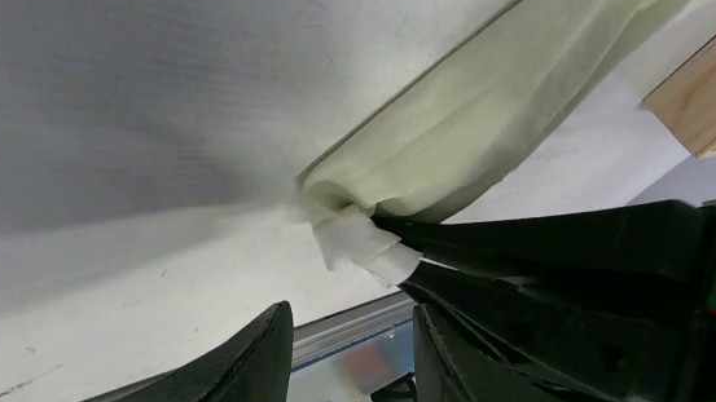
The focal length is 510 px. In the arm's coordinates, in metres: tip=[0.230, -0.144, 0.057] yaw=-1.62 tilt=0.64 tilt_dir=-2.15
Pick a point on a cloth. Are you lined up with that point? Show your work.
Cloth: pixel (470, 119)
Going straight down, the gripper lands at: (277, 189)
Error right in the picture ≈ 0.066 m
Error up in the picture ≈ 0.005 m
Picture right, in the arm's axes = (cos(yaw), sin(yaw)) = (cos(-1.62), sin(-1.62)) = (-0.049, -0.999)
Picture up, in the arm's axes = (-sin(yaw), cos(yaw)) = (0.999, -0.049)
Move = error right · picture right + error up · picture up = 0.066 · (-0.049, -0.999) + 0.005 · (0.999, -0.049) = (0.002, -0.066) m
Goal = tip + move = (0.230, -0.144) + (0.002, -0.066) = (0.232, -0.210) m
Distance to move = √(0.002² + (-0.066)²) = 0.066 m
Lined up (within 0.02 m)? 0.066 ≥ 0.02, so no
